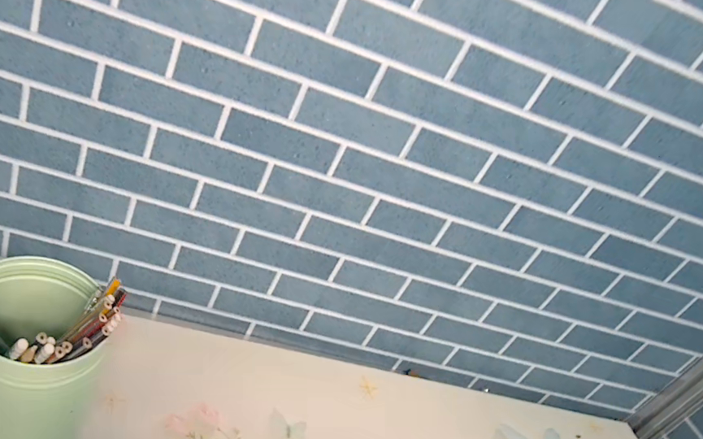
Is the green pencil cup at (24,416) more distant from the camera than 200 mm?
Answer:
Yep
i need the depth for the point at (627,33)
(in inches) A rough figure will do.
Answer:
Approx. 23 in
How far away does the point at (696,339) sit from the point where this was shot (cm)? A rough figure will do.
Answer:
Approx. 90 cm
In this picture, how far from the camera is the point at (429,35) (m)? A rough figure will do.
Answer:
Approx. 0.53 m
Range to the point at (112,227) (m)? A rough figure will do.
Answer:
Approx. 0.54 m
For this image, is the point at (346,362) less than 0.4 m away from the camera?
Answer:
Nope
